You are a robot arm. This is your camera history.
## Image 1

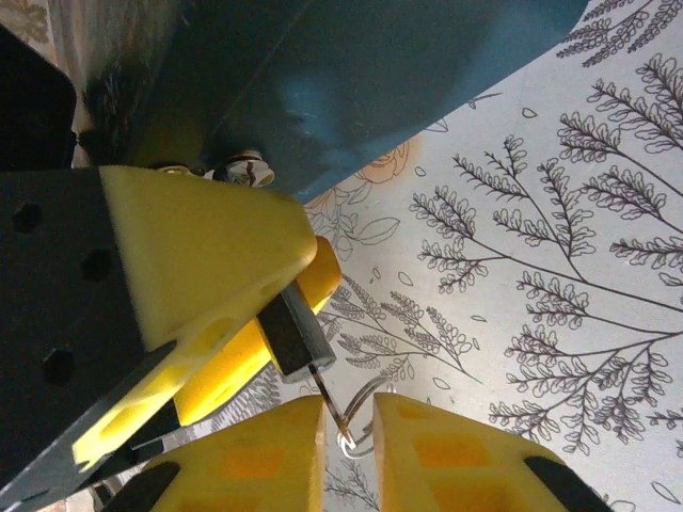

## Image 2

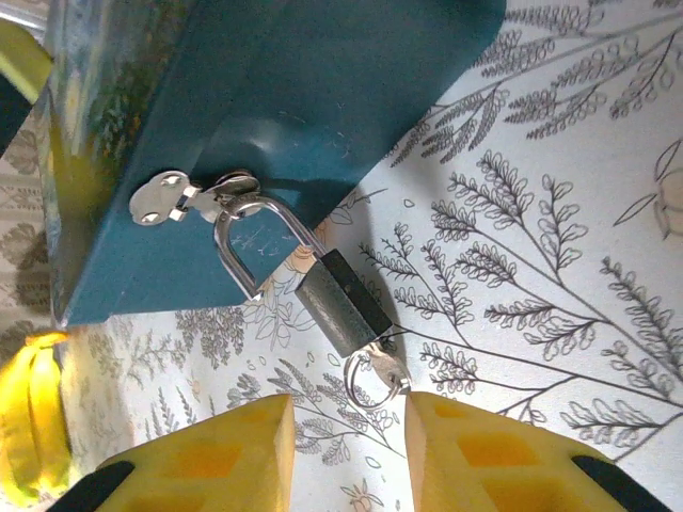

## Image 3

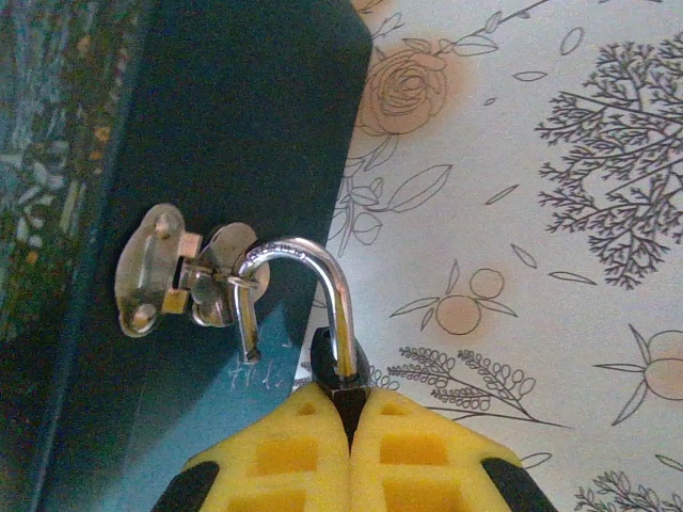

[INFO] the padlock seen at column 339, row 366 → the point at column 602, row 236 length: 6.9 cm
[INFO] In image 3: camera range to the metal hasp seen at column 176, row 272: 7.5 cm
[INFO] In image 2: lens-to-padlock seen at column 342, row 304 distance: 12.4 cm
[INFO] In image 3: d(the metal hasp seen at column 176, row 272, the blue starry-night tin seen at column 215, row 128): 2.7 cm
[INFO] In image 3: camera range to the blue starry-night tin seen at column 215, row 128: 7.4 cm
